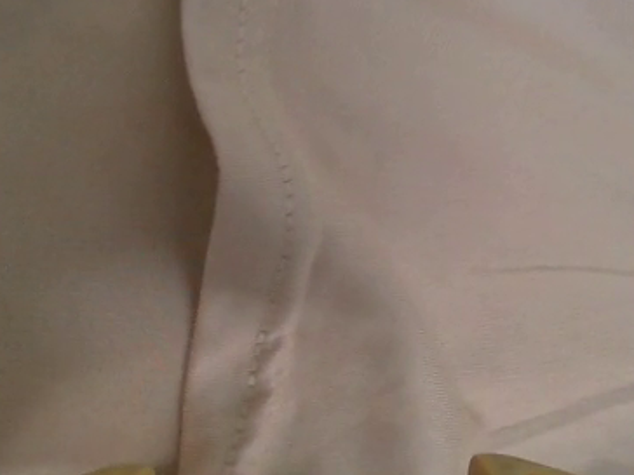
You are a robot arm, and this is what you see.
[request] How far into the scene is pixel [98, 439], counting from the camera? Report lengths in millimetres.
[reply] 117 millimeters.
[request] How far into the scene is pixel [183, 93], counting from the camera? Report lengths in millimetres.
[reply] 118 millimeters.
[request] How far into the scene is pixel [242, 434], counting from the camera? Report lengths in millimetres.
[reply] 125 millimeters.
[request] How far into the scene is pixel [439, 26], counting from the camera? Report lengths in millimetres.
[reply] 137 millimeters.
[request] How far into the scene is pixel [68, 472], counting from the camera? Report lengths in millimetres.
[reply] 116 millimeters.
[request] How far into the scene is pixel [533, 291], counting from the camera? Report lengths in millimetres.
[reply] 156 millimeters.
